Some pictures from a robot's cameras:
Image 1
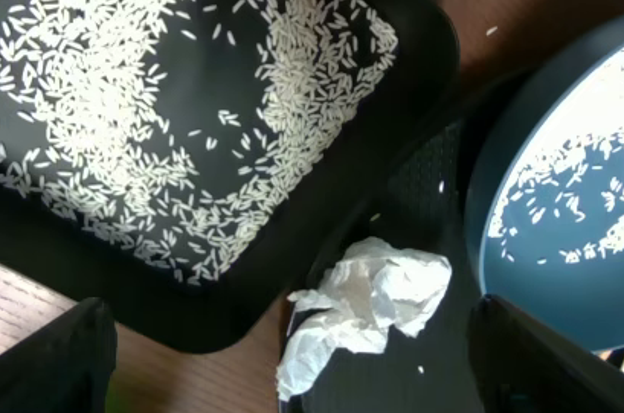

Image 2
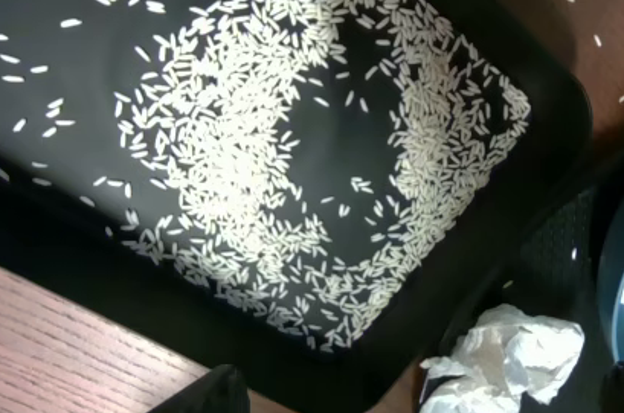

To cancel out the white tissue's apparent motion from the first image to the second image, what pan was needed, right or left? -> Right.
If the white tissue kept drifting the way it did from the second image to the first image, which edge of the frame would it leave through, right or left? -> Left.
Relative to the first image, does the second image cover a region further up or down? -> Up.
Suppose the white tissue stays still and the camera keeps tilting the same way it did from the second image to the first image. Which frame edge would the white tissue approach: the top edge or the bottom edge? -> The top edge.
